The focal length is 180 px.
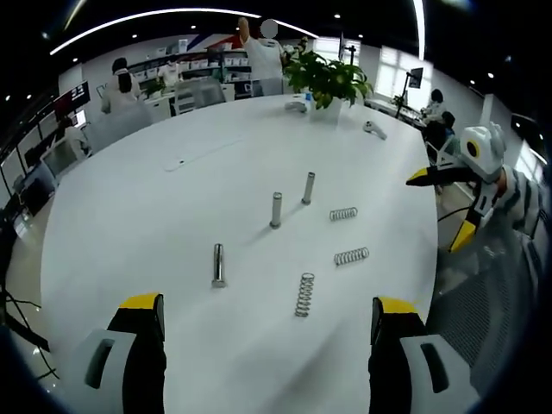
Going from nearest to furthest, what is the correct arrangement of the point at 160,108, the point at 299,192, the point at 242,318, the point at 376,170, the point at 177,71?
the point at 242,318 → the point at 299,192 → the point at 376,170 → the point at 160,108 → the point at 177,71

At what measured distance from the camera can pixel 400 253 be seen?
236 mm

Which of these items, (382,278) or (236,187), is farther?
(236,187)

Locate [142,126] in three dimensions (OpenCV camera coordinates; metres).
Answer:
(-0.790, -0.540, 0.818)

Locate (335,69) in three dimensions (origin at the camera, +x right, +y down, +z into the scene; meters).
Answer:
(0.262, -0.591, 0.535)

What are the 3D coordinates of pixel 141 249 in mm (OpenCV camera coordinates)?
(-198, 55, 224)

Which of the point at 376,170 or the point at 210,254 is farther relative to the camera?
the point at 376,170

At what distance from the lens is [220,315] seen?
17.4cm

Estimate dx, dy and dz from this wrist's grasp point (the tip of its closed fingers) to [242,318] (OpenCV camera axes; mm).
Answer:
(-34, 55, 58)

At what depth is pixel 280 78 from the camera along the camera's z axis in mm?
1229

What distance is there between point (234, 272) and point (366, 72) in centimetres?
601.8

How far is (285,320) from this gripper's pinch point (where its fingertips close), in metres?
0.082

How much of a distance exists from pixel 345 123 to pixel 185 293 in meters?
0.896

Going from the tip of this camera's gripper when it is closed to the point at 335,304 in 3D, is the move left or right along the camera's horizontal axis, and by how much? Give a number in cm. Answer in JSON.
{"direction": "right", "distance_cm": 7.2}

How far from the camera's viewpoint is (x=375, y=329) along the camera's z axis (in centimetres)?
7.3

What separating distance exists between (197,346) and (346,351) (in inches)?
6.31

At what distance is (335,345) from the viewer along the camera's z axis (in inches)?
5.90

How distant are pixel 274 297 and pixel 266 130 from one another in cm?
54.5

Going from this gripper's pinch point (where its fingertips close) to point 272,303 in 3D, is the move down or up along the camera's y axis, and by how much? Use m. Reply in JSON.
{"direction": "down", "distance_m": 0.042}

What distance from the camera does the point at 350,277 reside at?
21.2cm

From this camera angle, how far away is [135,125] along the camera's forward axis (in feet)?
2.535

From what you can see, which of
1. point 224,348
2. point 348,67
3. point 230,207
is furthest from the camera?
point 348,67

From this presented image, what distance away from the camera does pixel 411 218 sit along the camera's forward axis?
295 millimetres

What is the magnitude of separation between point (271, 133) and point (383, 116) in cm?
128.6

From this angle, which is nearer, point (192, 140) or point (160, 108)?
point (192, 140)

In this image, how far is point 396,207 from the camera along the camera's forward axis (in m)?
0.318

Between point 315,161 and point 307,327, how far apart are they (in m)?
0.369
